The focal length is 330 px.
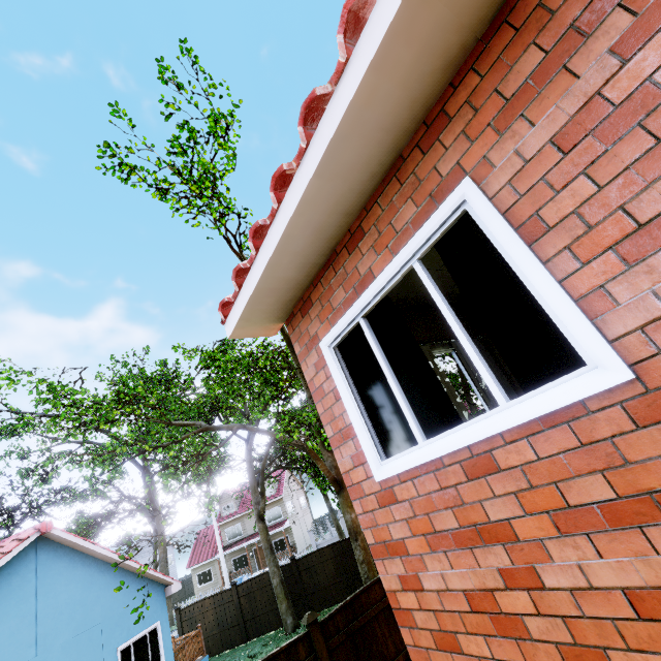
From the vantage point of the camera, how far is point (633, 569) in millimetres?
1540

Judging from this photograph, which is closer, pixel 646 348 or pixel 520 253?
pixel 646 348

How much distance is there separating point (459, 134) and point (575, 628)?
2879mm

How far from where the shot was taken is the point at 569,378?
5.60 ft

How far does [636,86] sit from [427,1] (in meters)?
1.08

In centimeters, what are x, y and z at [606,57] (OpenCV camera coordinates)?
(127, -125, 152)

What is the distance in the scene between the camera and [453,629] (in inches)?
92.0

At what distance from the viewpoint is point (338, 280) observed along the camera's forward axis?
3.16m

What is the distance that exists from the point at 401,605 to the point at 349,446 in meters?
1.30

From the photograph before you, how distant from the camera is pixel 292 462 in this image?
18531mm

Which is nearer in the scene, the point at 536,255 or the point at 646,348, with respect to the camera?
the point at 646,348

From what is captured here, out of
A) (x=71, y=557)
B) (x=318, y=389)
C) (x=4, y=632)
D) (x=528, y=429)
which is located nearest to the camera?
(x=528, y=429)

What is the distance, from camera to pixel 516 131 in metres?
1.84

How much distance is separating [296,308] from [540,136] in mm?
2636

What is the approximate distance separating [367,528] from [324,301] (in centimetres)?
216

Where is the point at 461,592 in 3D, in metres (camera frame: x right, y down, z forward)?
(0.90, 1.80, 2.28)

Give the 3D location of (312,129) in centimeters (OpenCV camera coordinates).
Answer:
(-13, -149, 246)

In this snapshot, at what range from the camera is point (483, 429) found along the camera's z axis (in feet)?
6.75

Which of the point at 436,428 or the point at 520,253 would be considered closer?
the point at 520,253

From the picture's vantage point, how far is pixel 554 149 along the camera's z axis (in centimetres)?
170

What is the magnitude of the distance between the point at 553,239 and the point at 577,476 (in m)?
1.23

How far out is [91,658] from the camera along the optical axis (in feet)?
32.7

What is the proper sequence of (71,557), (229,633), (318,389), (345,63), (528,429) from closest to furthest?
(528,429)
(345,63)
(318,389)
(71,557)
(229,633)
